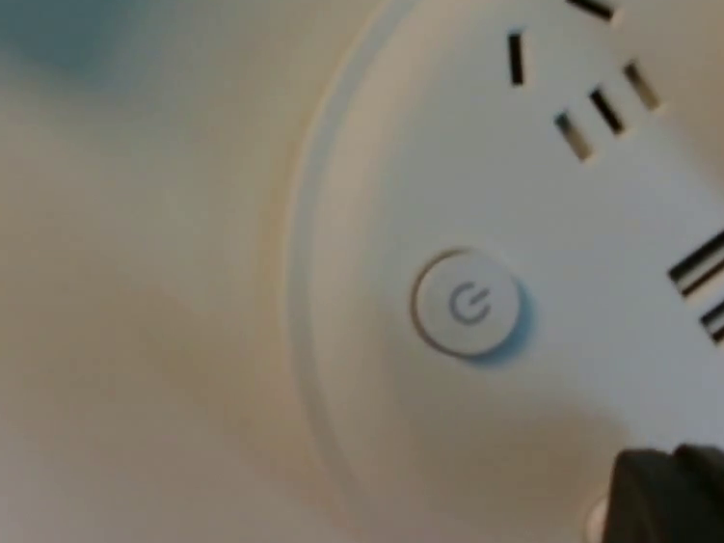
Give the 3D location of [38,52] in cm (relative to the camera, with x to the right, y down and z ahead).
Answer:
(-5.7, -3.9, 15.5)

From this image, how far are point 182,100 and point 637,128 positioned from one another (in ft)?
0.256

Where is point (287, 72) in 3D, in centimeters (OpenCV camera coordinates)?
(-1.3, -3.6, 15.9)

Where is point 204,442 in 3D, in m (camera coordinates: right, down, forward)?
(-0.028, 0.031, 0.156)

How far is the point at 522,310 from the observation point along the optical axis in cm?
12.9

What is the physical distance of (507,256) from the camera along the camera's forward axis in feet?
0.421

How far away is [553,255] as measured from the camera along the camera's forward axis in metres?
0.129

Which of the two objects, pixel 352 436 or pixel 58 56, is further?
pixel 58 56

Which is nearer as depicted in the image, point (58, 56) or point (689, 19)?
point (689, 19)

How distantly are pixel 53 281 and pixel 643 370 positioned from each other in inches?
3.94

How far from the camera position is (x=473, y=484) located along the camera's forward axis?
0.422 feet

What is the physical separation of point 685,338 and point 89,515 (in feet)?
0.343

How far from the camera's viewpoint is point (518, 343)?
129mm

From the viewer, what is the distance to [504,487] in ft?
0.422

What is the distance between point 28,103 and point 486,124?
0.082 m

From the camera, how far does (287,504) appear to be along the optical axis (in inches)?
6.19

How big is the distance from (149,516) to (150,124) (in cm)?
7.0

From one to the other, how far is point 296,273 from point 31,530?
0.070 meters

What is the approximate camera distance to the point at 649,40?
131 millimetres

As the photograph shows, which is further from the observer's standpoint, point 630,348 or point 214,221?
point 214,221

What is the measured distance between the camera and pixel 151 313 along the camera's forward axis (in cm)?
15.6
